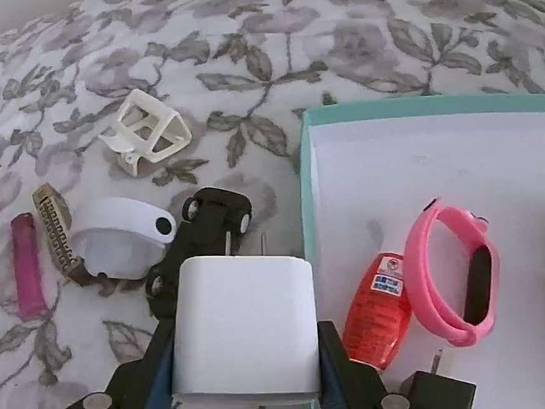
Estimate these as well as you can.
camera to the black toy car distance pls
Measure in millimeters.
192
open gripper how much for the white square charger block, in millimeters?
39
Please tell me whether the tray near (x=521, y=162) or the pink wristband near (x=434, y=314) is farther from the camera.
tray
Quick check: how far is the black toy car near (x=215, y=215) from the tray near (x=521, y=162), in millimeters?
184
